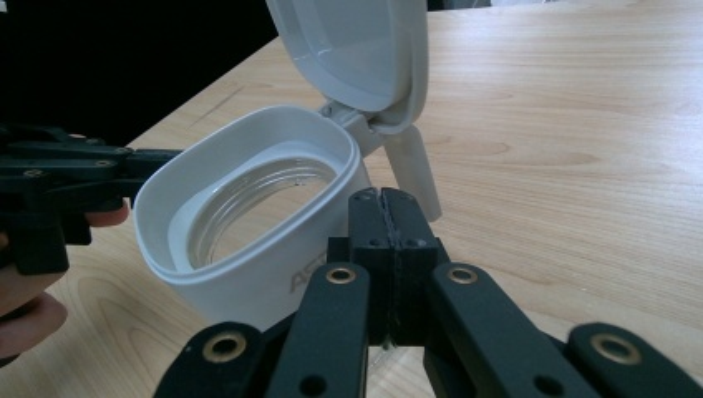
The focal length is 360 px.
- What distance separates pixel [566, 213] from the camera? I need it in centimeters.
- Pixel [566, 213] sits about 19.3 cm away.
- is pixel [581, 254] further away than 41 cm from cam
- No.
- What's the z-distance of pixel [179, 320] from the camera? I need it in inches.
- Roughly 8.5 in.
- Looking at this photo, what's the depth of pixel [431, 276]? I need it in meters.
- Its depth is about 0.073 m.
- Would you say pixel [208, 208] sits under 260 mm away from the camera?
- Yes.
